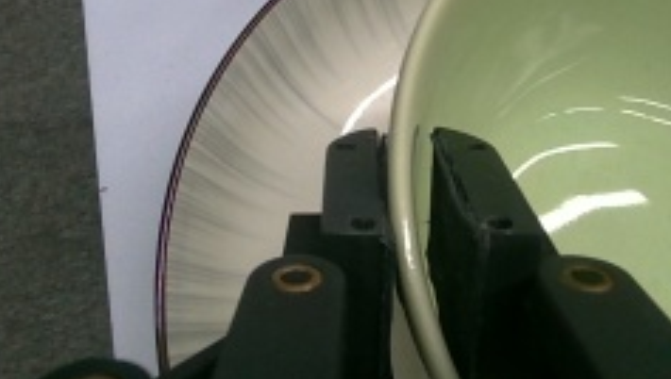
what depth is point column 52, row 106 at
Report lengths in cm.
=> 78.0
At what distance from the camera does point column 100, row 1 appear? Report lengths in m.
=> 0.160
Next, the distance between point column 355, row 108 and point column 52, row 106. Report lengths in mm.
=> 735
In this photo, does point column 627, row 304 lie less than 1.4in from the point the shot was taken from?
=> no
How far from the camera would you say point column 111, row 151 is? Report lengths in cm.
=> 14.8
